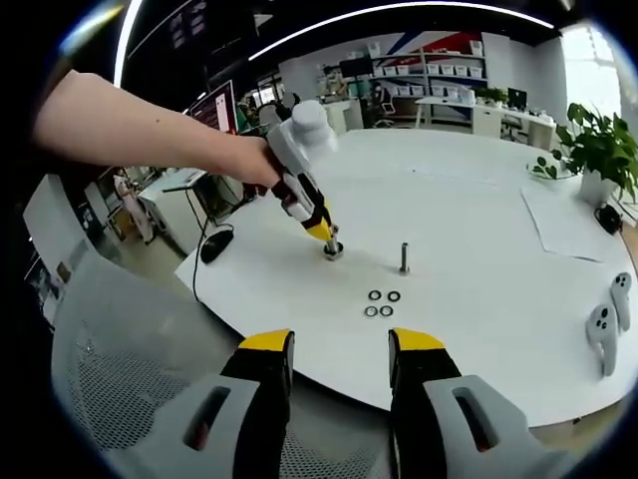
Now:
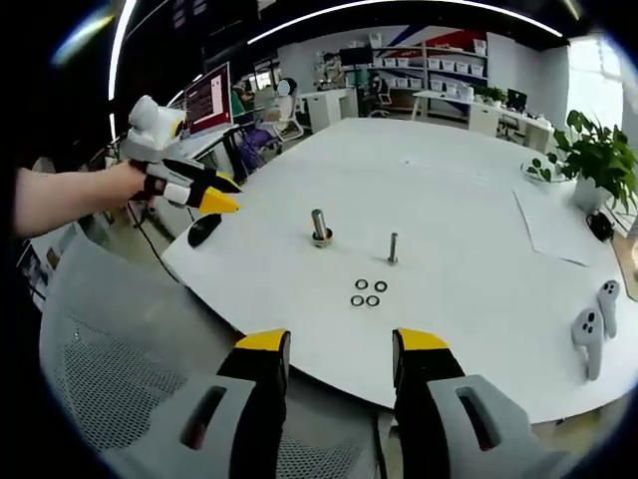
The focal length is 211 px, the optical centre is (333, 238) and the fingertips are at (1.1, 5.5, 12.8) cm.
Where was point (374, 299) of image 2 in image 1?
[388, 309]
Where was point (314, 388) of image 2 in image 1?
[328, 398]
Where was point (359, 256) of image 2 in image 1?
[371, 268]
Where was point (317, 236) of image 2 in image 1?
[328, 249]
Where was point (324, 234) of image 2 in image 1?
[335, 247]
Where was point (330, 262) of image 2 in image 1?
[342, 275]
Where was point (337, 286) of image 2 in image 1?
[350, 298]
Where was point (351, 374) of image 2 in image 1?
[364, 384]
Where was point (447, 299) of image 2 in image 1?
[459, 306]
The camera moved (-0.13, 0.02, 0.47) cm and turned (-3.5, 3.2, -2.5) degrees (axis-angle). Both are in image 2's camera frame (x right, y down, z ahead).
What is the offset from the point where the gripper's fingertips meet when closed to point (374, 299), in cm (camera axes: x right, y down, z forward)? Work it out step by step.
In image 1: (388, 309)
Lens distortion: small
With the camera's turn undone = (388, 309) rotated by (3.5, -3.2, 2.5) degrees = (372, 296)
Parallax in y = 296 - 299 = -3 px, too small to triangulate
Estimated depth ~ 28.2 cm
Right of the camera ~ 5.8 cm
Down from the camera ~ 8.5 cm
Offset = (right, down, depth) - fingertips = (5.8, 8.5, 28.2) - (1.1, 5.5, 12.8) = (4.7, 3.0, 15.4) cm
If I closed now, would that point be between the fingertips? no
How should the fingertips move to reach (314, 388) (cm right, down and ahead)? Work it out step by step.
In image 1: (328, 398)
Lens distortion: too large to triangulate
Estimated depth ~ 20.8 cm
Right of the camera ~ -2.3 cm
Down from the camera ~ 18.2 cm
Offset = (right, down, depth) - fingertips = (-2.3, 18.2, 20.8) - (1.1, 5.5, 12.8) = (-3.4, 12.7, 8.0) cm
If I closed now, would that point be between the fingertips? no
